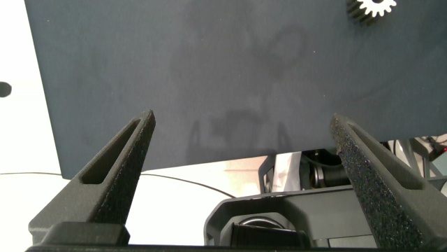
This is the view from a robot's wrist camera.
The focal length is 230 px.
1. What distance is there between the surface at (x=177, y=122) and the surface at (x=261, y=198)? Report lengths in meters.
I get 0.160 meters.
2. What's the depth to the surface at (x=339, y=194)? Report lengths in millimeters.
319 millimeters.
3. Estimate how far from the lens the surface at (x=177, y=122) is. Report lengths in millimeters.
Around 285 millimeters.
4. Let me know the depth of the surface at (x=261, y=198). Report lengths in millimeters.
About 322 millimeters from the camera.
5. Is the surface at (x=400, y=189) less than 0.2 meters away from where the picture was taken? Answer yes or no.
yes
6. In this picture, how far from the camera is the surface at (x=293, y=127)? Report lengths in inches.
Maybe 11.1 inches.
